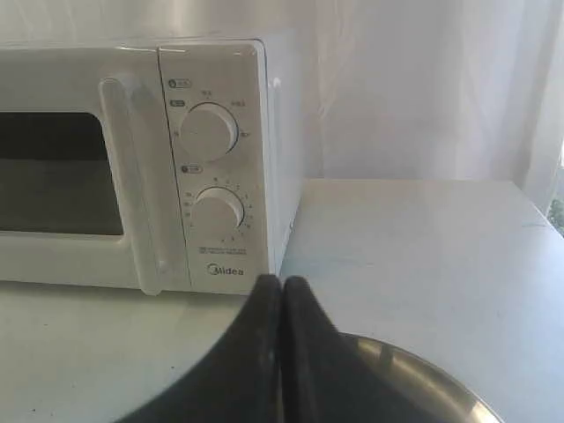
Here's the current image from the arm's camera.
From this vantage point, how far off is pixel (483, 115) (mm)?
693 millimeters
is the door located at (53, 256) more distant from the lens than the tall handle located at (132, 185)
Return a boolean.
true
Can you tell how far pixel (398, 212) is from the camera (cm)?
61.3 centimeters
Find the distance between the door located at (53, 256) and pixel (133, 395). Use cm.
17.9 centimeters
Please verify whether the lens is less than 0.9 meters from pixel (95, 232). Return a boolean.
true
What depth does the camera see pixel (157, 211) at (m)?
0.390 meters
